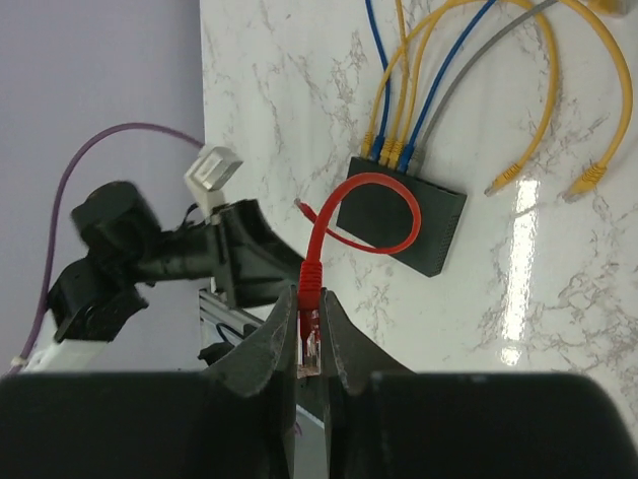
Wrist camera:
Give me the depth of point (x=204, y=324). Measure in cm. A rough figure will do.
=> 98 cm
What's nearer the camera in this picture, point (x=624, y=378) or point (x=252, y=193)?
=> point (x=624, y=378)
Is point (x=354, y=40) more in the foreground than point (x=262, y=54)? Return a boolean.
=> true
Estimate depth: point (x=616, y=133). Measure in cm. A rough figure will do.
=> 33 cm
